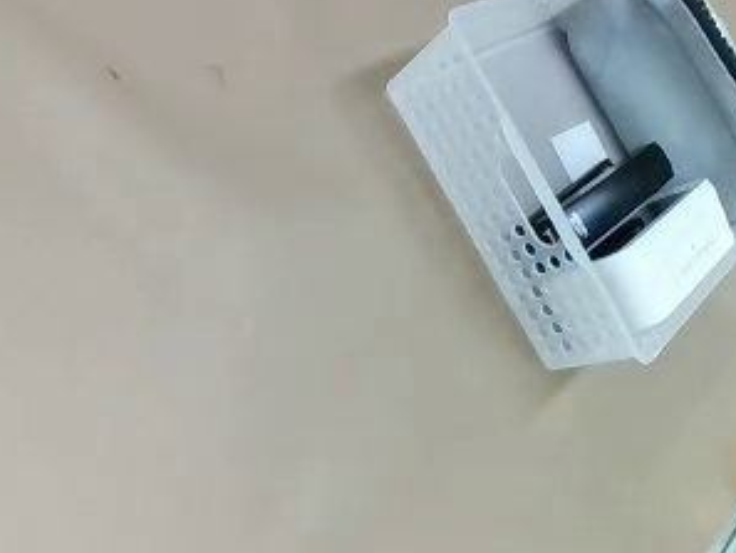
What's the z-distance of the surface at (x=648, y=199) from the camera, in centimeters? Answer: It's about 56.5cm away.
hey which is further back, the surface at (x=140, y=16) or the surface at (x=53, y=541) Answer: I'd go with the surface at (x=140, y=16).
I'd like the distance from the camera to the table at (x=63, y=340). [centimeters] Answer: Somewhere near 36.4cm.
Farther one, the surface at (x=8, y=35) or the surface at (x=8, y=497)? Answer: The surface at (x=8, y=35) is further away.
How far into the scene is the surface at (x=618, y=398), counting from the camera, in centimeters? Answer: Close to 55.1cm.
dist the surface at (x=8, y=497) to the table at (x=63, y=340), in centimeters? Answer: Roughly 6.9cm in a straight line.
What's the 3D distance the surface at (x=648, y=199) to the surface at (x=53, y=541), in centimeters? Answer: Roughly 41.5cm in a straight line.
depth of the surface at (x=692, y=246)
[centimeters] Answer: Depth: 51.6cm.
